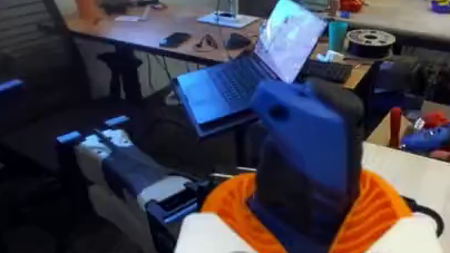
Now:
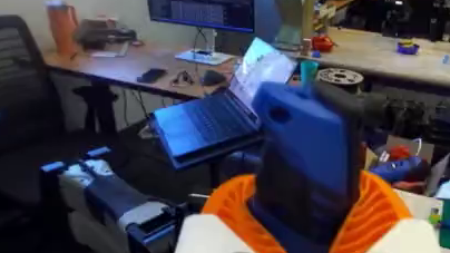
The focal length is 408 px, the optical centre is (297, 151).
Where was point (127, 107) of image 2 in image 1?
[152, 72]
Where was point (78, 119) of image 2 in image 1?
[104, 85]
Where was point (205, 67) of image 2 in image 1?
[229, 30]
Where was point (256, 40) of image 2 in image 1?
[283, 0]
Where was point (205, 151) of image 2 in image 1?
[230, 118]
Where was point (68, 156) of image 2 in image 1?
[95, 123]
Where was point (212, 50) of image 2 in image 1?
[236, 12]
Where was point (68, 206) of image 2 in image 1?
[87, 179]
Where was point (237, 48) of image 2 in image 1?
[262, 9]
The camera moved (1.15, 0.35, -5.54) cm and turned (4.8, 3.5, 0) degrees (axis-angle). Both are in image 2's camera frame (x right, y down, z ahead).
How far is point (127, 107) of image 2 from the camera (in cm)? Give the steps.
In image 1: (152, 72)
Lens distortion: small
Without the rotation = (152, 72) rotated by (-4.8, -3.5, 0) degrees = (125, 106)
Disparity in x = 125 - 127 = -2 px, too small to triangulate
Estimated depth ~ 299.0 cm
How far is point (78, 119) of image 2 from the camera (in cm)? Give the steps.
In image 1: (104, 85)
Lens distortion: small
Without the rotation = (104, 85) rotated by (-4.8, -3.5, 0) degrees = (75, 118)
Disparity in x = 75 - 78 = -3 px, too small to triangulate
Estimated depth ~ 222.1 cm
